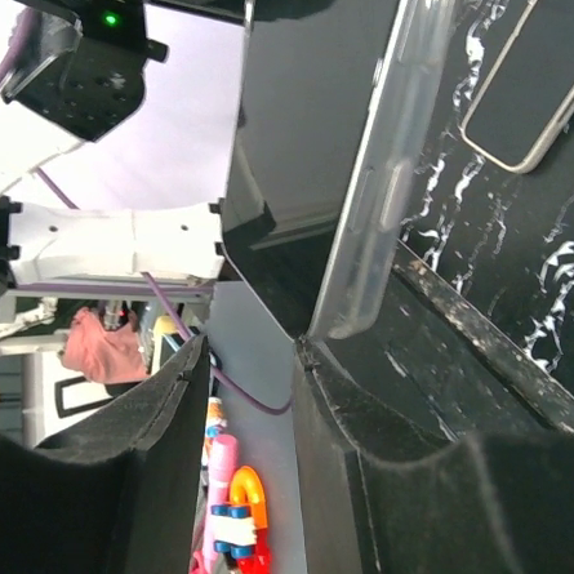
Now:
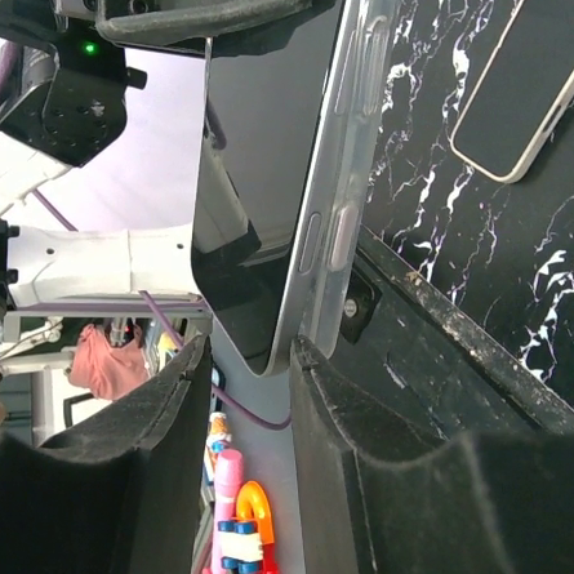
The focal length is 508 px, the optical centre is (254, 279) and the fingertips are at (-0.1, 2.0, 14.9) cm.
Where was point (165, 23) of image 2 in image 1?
out of view
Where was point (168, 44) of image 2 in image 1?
[205, 2]
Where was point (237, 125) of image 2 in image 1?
[259, 100]
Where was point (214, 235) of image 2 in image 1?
[231, 215]
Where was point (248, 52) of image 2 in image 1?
[288, 14]
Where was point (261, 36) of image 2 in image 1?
out of view
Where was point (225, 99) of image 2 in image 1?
[254, 68]
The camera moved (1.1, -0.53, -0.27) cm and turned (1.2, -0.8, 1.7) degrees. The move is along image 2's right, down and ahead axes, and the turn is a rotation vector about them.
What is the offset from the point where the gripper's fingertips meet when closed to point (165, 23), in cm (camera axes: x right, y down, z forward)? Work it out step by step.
Same point in image 1: out of view, so can't triangulate
Estimated depth ≈ 14.2 cm
Right of the camera = (x − centre x) × depth / focal length = (165 − 254) × 14.2 / 508 = -2.5 cm
Down from the camera = (y − centre y) × depth / focal length = (23 − 279) × 14.2 / 508 = -7.2 cm
Offset = (right, down, depth) − fingertips = (-2.5, -7.2, 14.2) − (-0.1, 2.0, 14.9) = (-2.4, -9.2, -0.7) cm
Between the fingers? no
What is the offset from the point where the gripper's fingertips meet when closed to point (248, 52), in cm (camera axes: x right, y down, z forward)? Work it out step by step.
Same point in image 1: (288, 14)
Lens distortion: small
Without the rotation = (288, 14) rotated by (-1.2, 0.8, -1.7) degrees = (287, 26)
Shift in x = 287 − 248 = 39 px
Pixels from centre = 287 − 254 = 33 px
Depth = (focal length × move right − pixels from centre × move ahead) / shift = (508 × 1.1 − 33 × (-0.27)) / 39 = (558.8 − (-8.91)) / 39 = 567.71 / 39 = 14.6 cm
Right of the camera = (x − centre x) × depth / focal length = (248 − 254) × 14.6 / 508 = -0.2 cm
Down from the camera = (y − centre y) × depth / focal length = (52 − 279) × 14.6 / 508 = -6.5 cm
Offset = (right, down, depth) − fingertips = (-0.2, -6.5, 14.6) − (-0.1, 2.0, 14.9) = (-0.1, -8.5, -0.3) cm
Between the fingers? no
